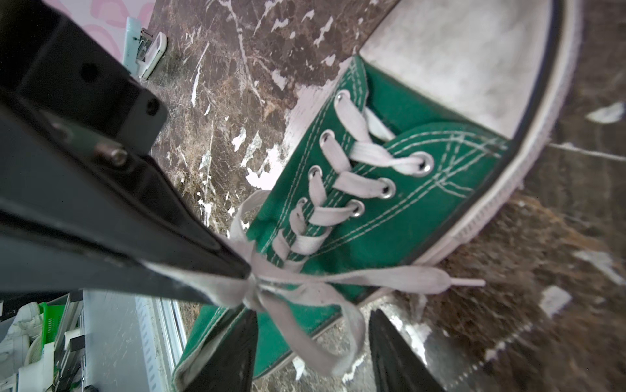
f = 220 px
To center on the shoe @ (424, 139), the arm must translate right.
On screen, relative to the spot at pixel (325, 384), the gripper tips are higher.
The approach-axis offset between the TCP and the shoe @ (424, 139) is 2.1 centimetres.
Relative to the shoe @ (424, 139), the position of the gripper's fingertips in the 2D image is lower.
